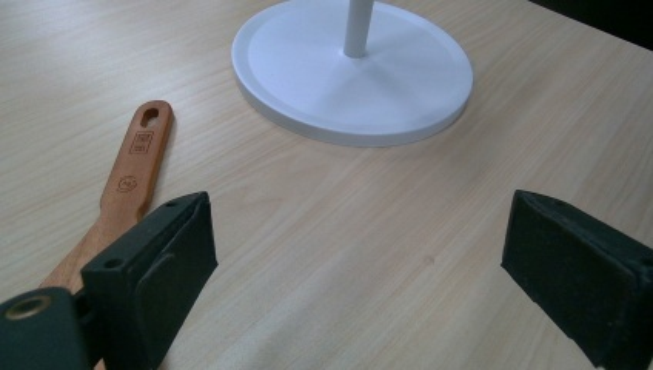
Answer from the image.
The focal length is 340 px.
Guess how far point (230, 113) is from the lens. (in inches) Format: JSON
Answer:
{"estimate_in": 9.8}
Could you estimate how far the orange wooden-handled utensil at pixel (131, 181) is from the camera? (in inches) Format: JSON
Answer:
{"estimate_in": 7.7}
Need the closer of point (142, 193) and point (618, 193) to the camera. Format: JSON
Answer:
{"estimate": "point (142, 193)"}
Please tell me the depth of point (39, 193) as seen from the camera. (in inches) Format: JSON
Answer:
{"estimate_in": 7.7}
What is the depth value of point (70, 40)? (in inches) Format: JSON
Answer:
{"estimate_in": 11.3}
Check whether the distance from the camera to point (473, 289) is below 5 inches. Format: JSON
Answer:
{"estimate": false}
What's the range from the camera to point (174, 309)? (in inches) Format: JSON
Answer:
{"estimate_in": 2.9}
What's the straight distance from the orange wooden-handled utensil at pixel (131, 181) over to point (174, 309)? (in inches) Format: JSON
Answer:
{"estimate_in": 5.8}
